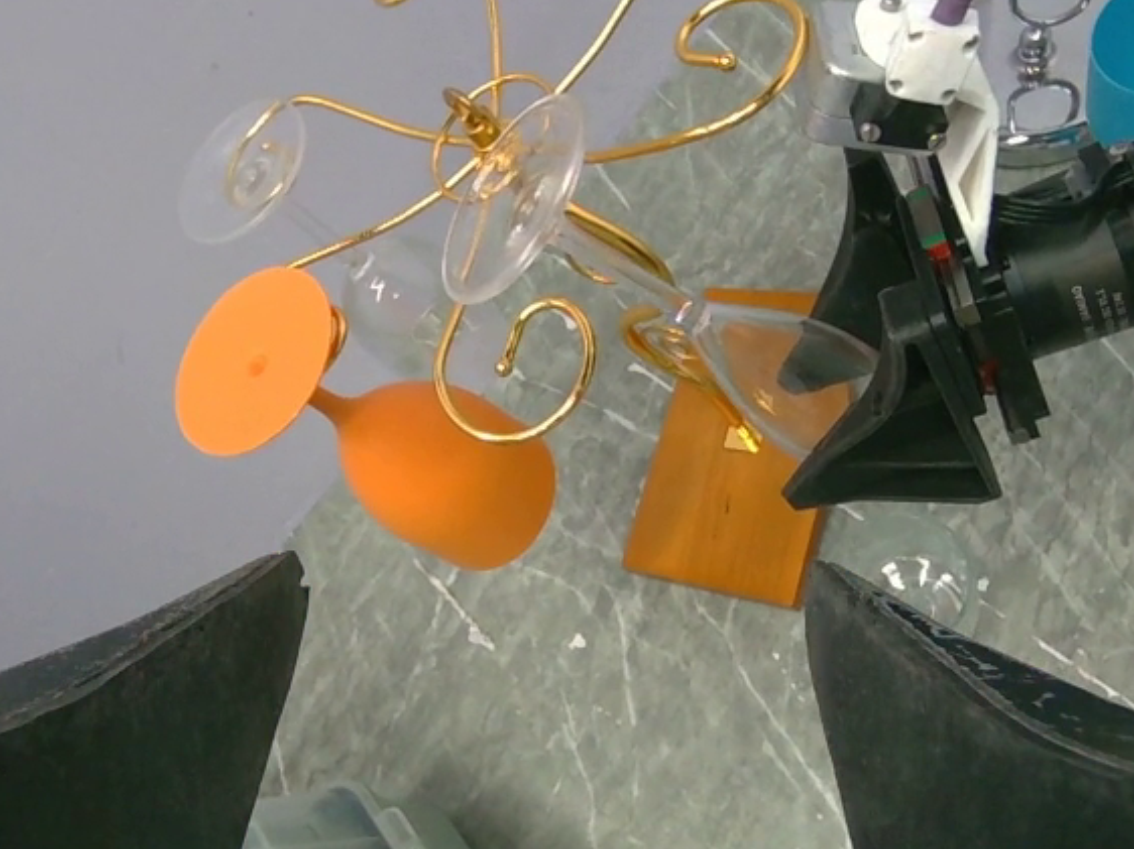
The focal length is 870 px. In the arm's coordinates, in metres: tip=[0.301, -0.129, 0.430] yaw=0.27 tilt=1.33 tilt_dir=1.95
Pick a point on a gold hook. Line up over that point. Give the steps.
Gold hook: at (501, 438)
Where the gripper would land: (869, 778)
Offset right in the picture ≈ -0.107 m
Offset up in the picture ≈ 0.121 m
Picture right, in the arm's axes = (cos(yaw), sin(yaw)) = (cos(0.27), sin(0.27)) = (0.964, 0.267)
Picture up, in the arm's axes = (-sin(yaw), cos(yaw)) = (-0.267, 0.964)
Move = offset right × picture right + offset up × picture up = -0.107 × (0.964, 0.267) + 0.121 × (-0.267, 0.964) = (-0.135, 0.088) m
Target = tip + move = (0.301, -0.129) + (-0.135, 0.088) = (0.166, -0.041) m
Length of the move = √((-0.135)² + 0.088²) = 0.161 m
Lined up before moving (within 0.02 m)? 0.161 ≥ 0.02, so no
